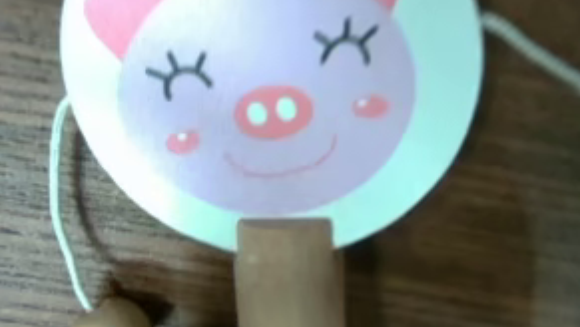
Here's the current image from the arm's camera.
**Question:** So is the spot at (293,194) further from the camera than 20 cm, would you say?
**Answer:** no

